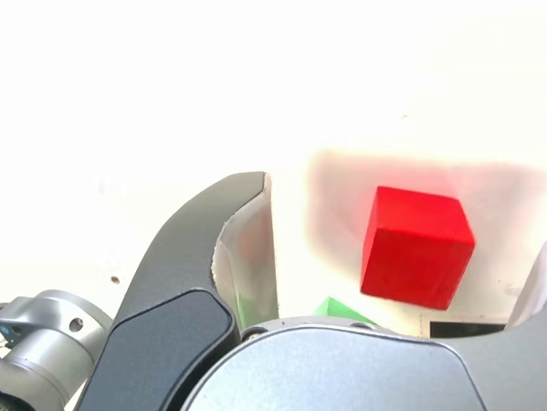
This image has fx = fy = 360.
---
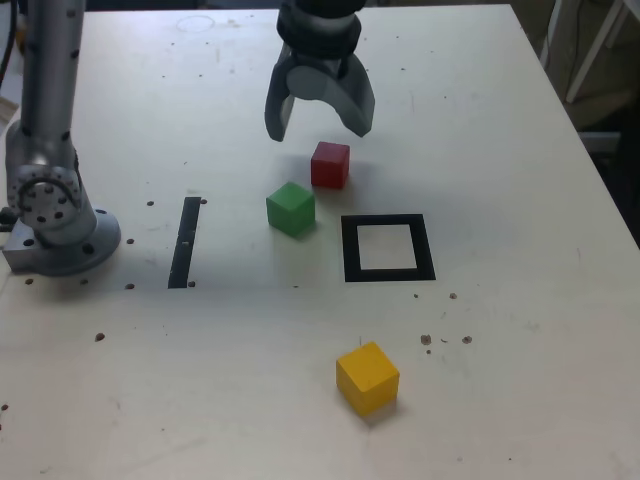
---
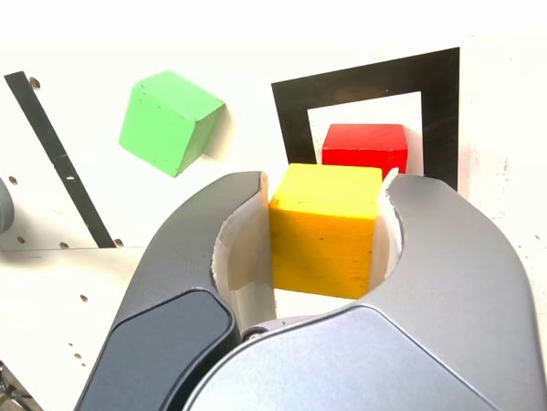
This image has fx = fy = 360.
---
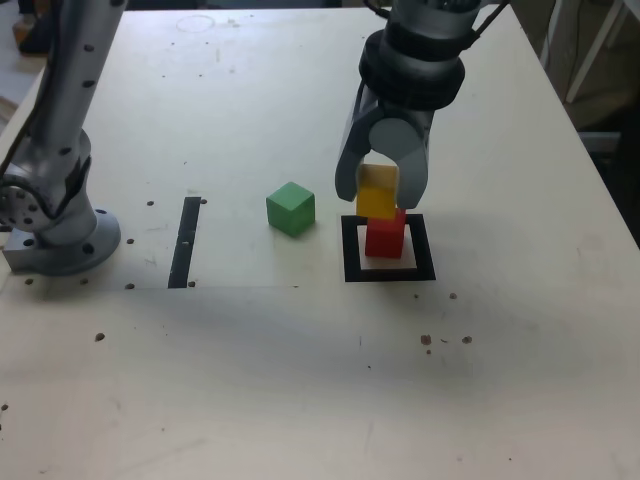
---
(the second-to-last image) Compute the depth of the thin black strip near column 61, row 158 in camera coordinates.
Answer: 273 mm
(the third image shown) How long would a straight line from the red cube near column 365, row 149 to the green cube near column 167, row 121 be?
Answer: 103 mm
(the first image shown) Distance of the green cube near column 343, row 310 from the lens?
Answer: 228 mm
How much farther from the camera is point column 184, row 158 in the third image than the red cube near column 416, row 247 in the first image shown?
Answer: 46 mm
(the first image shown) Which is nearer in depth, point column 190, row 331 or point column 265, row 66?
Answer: Point column 190, row 331
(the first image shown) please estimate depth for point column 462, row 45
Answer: 147 mm
